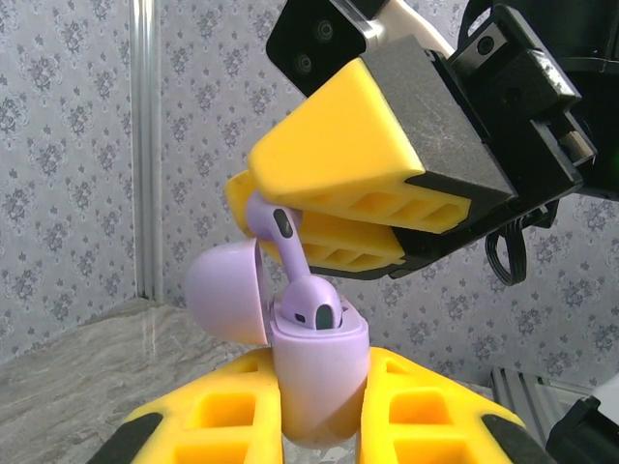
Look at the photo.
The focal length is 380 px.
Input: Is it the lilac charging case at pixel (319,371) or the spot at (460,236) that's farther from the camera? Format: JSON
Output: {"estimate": "spot at (460,236)"}
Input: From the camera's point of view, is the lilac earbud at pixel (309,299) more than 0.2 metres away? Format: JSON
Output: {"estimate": false}
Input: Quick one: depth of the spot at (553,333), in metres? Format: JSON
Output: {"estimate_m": 0.632}
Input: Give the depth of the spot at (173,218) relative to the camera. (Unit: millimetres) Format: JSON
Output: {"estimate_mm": 819}
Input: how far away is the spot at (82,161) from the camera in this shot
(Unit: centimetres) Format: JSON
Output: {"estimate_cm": 66.5}
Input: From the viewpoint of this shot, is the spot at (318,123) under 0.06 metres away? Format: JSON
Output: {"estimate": false}
